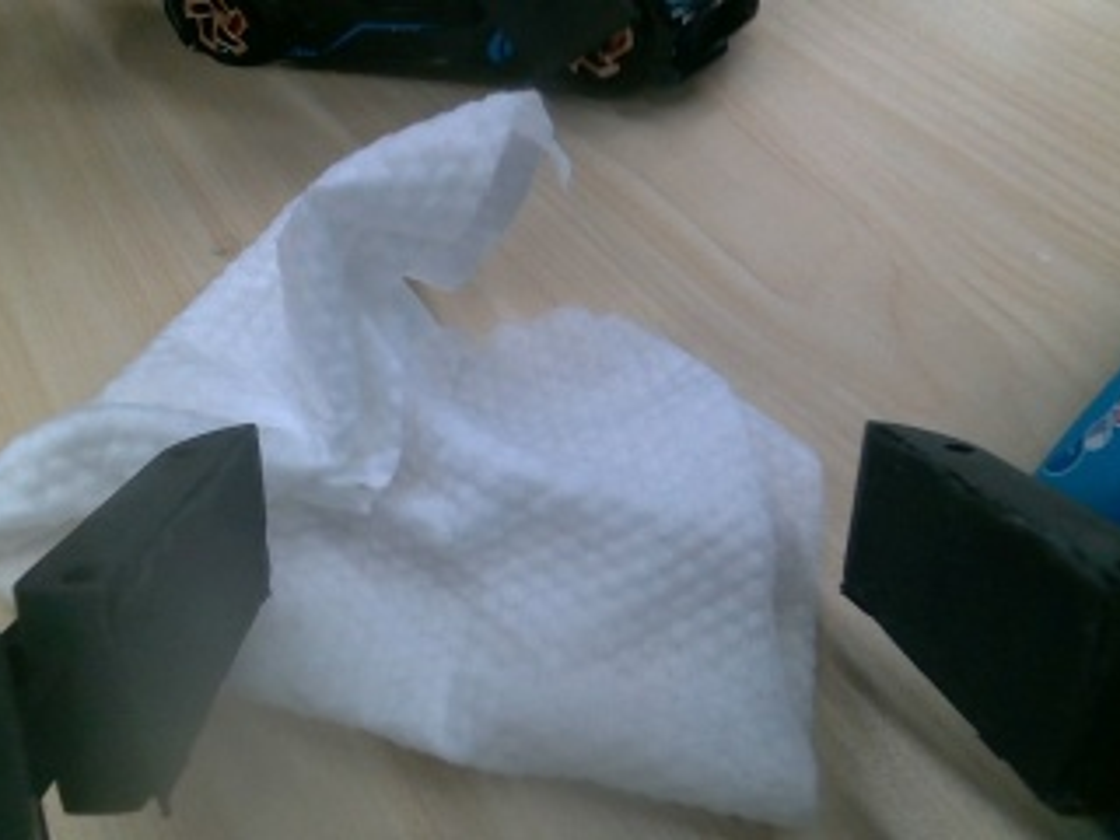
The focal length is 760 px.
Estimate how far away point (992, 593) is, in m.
0.069
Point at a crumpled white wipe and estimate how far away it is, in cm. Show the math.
Location: (449, 526)
Opposite edges: (214, 285), (652, 796)
Apparent size = √((652 − 214)² + (796 − 285)²) = 673 px
Actual size ≈ 9.8 cm
Distance from the camera = focal length × actual size / apparent size = 760 × 9.8 / 673 = 11.1 cm
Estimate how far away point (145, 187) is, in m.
0.167
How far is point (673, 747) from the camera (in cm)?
10.3
